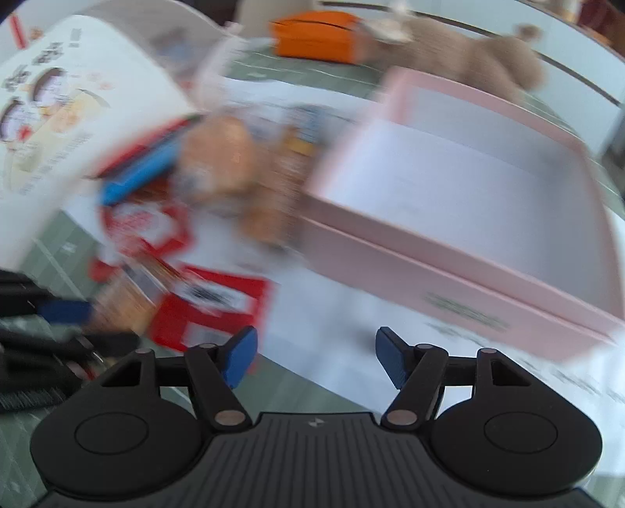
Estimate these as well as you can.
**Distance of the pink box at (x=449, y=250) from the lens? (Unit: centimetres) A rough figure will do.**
12cm.

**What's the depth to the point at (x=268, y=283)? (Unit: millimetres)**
182mm.

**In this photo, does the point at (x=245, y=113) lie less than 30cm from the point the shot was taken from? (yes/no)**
Yes.

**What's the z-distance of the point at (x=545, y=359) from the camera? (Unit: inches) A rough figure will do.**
6in.

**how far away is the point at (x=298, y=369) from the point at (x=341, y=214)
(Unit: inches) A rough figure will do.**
4in.

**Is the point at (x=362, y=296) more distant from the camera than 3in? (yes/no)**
Yes.

